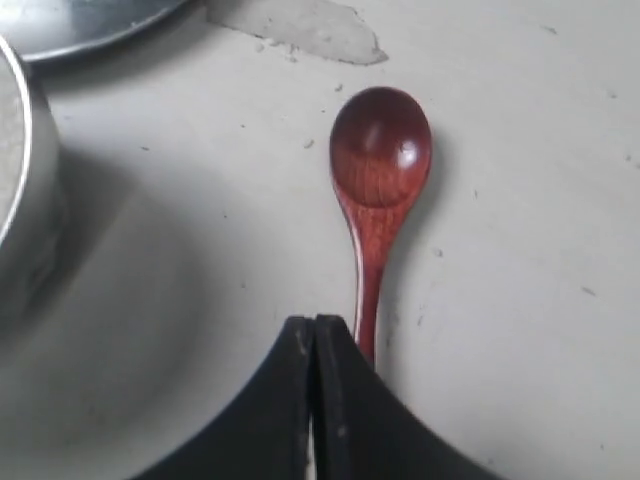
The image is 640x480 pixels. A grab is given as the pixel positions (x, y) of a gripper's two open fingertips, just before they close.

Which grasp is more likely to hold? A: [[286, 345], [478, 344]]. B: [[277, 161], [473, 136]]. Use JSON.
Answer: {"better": "B", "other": "slips"}

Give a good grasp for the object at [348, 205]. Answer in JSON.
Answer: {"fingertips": [[274, 188], [485, 184]]}

